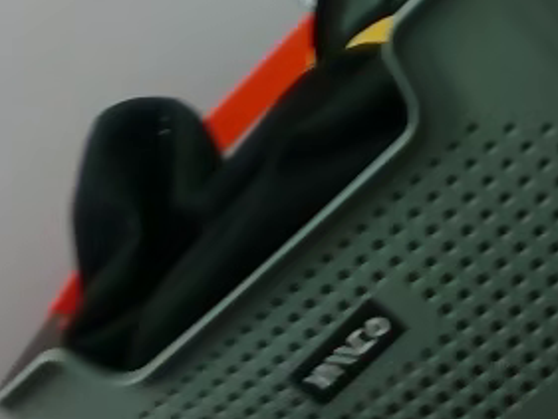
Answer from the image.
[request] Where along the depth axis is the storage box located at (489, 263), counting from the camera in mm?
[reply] 499 millimeters
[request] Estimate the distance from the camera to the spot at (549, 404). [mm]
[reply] 526 millimeters
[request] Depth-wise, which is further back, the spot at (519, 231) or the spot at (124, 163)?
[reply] the spot at (124, 163)
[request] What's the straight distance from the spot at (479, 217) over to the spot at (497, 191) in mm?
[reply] 13 millimeters
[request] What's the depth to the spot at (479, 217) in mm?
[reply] 492 millimeters
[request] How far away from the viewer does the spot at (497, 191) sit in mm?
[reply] 486 millimeters
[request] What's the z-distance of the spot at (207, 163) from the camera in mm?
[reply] 568 millimeters
